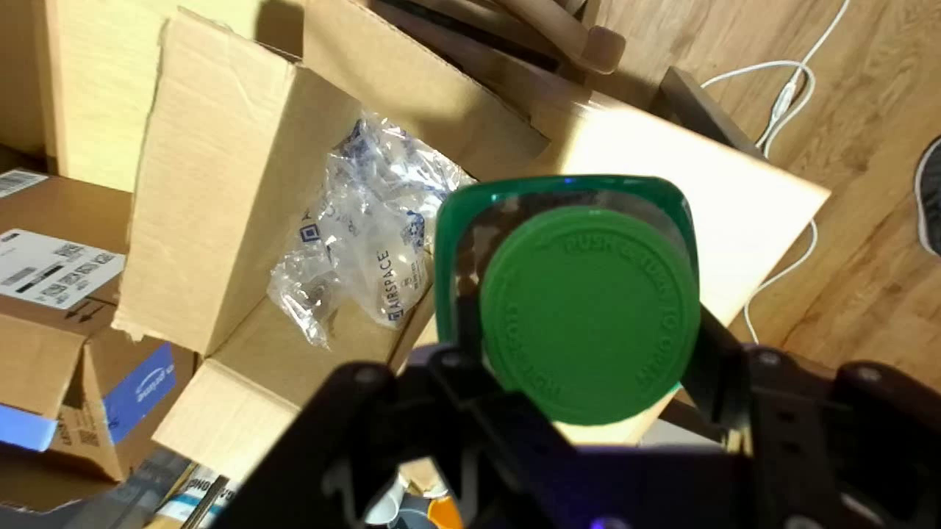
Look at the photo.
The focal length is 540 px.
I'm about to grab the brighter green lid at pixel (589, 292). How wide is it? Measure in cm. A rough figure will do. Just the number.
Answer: 6
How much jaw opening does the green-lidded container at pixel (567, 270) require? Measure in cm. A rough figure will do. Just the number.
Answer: 8
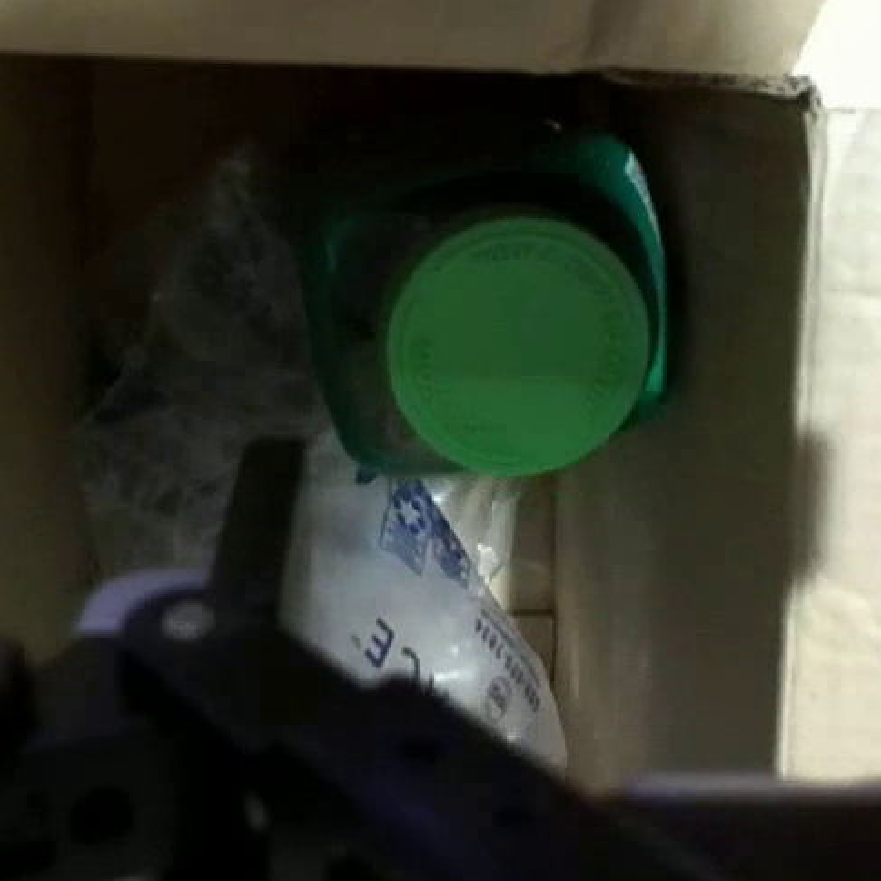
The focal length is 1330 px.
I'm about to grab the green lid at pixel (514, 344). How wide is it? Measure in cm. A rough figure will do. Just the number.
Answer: 5
